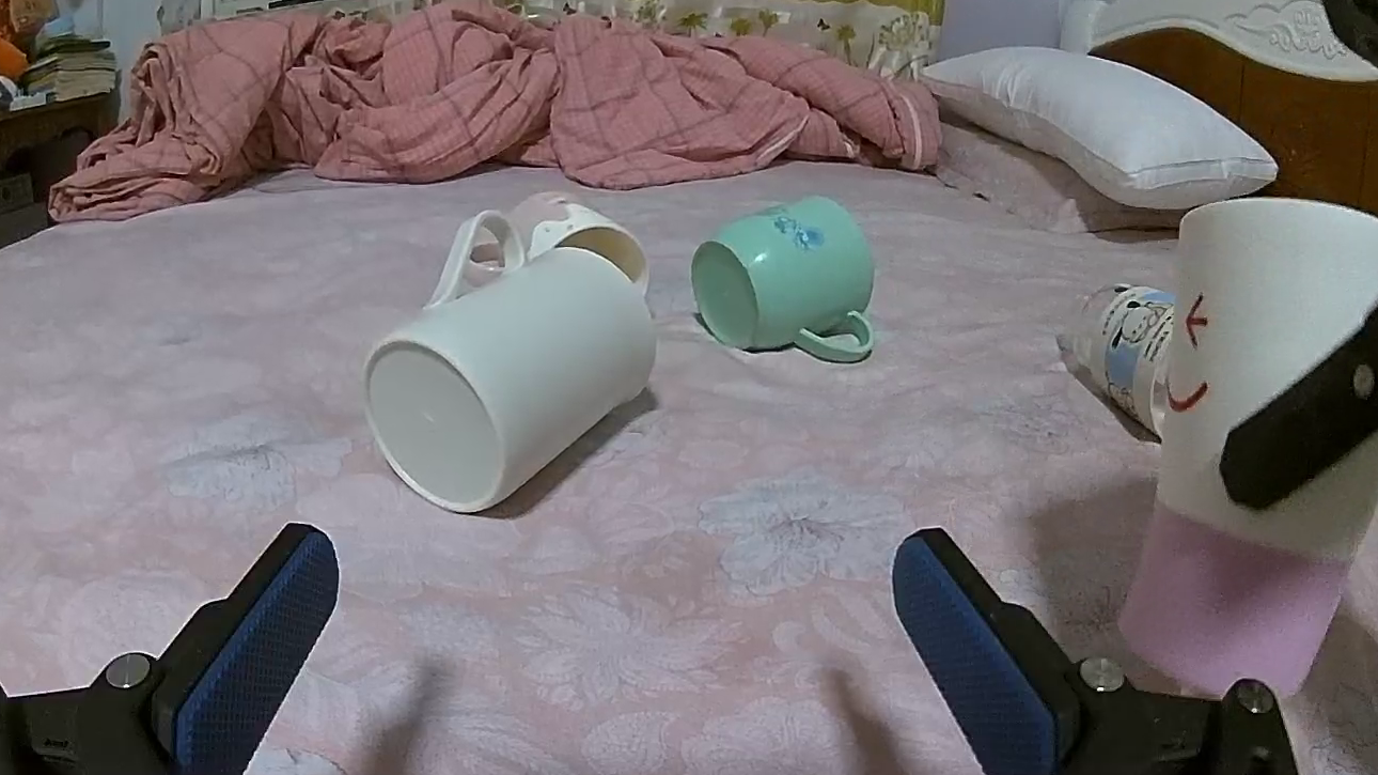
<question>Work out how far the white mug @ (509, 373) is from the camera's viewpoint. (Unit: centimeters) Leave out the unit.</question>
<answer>22.9</answer>
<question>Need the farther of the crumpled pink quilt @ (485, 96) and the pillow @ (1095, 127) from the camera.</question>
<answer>crumpled pink quilt</answer>
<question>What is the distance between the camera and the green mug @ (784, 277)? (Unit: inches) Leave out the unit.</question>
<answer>14.8</answer>
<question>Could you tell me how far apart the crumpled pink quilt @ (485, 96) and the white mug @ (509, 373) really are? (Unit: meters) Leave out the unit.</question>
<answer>0.832</answer>
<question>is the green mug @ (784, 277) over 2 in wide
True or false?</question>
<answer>true</answer>
